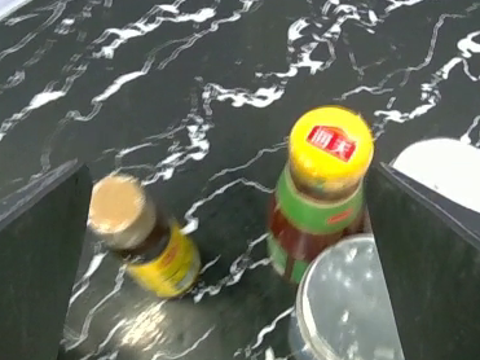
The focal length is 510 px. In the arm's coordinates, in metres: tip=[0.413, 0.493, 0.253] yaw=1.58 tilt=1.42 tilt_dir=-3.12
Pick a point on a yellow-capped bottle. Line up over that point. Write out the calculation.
Yellow-capped bottle: at (317, 205)
Spot straight below the gripper: (253, 316)
Gap right in the picture: about 0.035 m
Gap up in the picture: about 0.020 m
Picture right, in the arm's axes = (cos(yaw), sin(yaw)) = (cos(1.58), sin(1.58)) = (-0.009, 1.000)
Picture up, in the arm's axes = (-sin(yaw), cos(yaw)) = (-1.000, -0.009)
Move = gap right * picture right + gap up * picture up = 0.035 * (-0.009, 1.000) + 0.020 * (-1.000, -0.009) = (-0.020, 0.035) m
Target = tip + move = (0.413, 0.493) + (-0.020, 0.035) = (0.393, 0.528) m
Distance to move = sqrt((-0.020)^2 + 0.035^2) = 0.040 m
Lined up before moving (within 0.02 m)? 0.040 >= 0.02, so no
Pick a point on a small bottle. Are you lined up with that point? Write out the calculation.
Small bottle: at (159, 254)
Spot straight below the gripper: (253, 316)
Gap right in the picture: about -0.046 m
Gap up in the picture: about 0.015 m
Picture right, in the arm's axes = (cos(yaw), sin(yaw)) = (cos(1.58), sin(1.58)) = (-0.009, 1.000)
Picture up, in the arm's axes = (-sin(yaw), cos(yaw)) = (-1.000, -0.009)
Move = gap right * picture right + gap up * picture up = -0.046 * (-0.009, 1.000) + 0.015 * (-1.000, -0.009) = (-0.015, -0.046) m
Target = tip + move = (0.413, 0.493) + (-0.015, -0.046) = (0.398, 0.447) m
Distance to move = sqrt((-0.015)^2 + (-0.046)^2) = 0.048 m
Lined up (within 0.02 m)? 0.048 >= 0.02, so no
